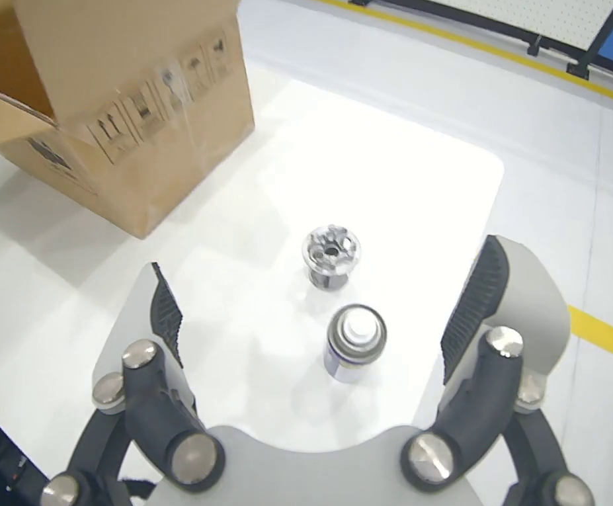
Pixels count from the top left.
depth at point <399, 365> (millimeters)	307
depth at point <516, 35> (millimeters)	1742
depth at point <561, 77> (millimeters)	1640
